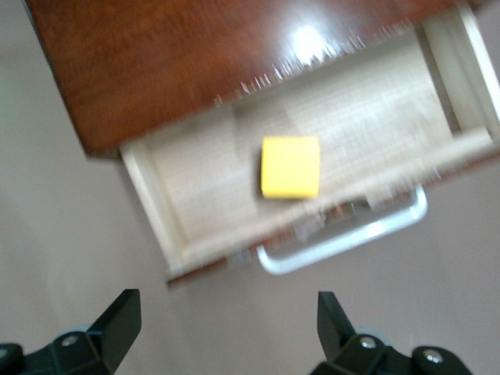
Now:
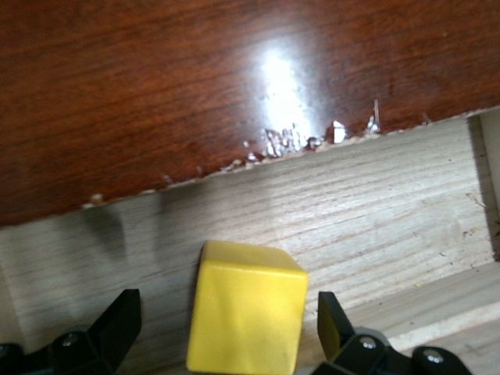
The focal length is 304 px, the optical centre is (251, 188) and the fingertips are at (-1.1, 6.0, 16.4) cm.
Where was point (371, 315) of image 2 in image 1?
[371, 173]
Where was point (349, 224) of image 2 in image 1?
[348, 124]
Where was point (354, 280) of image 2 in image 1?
[358, 161]
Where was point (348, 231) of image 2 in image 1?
[348, 129]
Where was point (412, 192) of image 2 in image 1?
[387, 99]
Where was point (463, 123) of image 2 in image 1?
[416, 45]
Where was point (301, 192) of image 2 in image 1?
[314, 106]
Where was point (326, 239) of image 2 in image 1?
[335, 135]
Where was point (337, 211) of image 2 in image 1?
[338, 116]
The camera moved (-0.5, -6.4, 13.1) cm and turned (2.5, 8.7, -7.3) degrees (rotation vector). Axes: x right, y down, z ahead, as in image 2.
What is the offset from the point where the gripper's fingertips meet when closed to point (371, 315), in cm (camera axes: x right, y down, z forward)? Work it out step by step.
In image 1: (371, 173)
Lens distortion: small
With the camera's turn undone = (371, 173) rotated by (-2.5, -8.7, 7.3) degrees = (320, 198)
Parallax in y = 198 − 315 = -117 px
Pixels from centre = 198 − 188 = 10 px
Depth = (focal length × move down − pixels from centre × move ahead) ÷ parallax = (304 × (-6.4) − 10 × 13.1) ÷ (-117) = (-1945.6 − 131) ÷ (-117) = -2076.6 ÷ (-117) = 17.7 cm
Right of the camera = (x − centre x) × depth ÷ focal length = (371 − 251) × 17.7 ÷ 304 = 7.0 cm
Down from the camera = (y − centre y) × depth ÷ focal length = (315 − 188) × 17.7 ÷ 304 = 7.4 cm
Offset = (right, down, depth) − fingertips = (7.0, 7.4, 17.7) − (-1.1, 6.0, 16.4) = (8.1, 1.4, 1.3) cm
Between the fingers? no
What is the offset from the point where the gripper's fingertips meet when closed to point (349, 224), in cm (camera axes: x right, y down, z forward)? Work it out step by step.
In image 1: (348, 124)
Lens distortion: small
With the camera's turn undone = (348, 124) rotated by (-2.5, -8.7, 7.3) degrees = (305, 149)
Parallax in y = 149 − 224 = -75 px
Pixels from centre = 149 − 188 = -39 px
Depth = (focal length × move down − pixels from centre × move ahead) ÷ parallax = (304 × (-6.4) − (-39) × 13.1) ÷ (-75) = (-1945.6 − (-510.9)) ÷ (-75) = -1434.7 ÷ (-75) = 19.1 cm
Right of the camera = (x − centre x) × depth ÷ focal length = (349 − 251) × 19.1 ÷ 304 = 6.2 cm
Down from the camera = (y − centre y) × depth ÷ focal length = (224 − 188) × 19.1 ÷ 304 = 2.3 cm
Offset = (right, down, depth) − fingertips = (6.2, 2.3, 19.1) − (-1.1, 6.0, 16.4) = (7.3, -3.7, 2.7) cm
Between the fingers? no
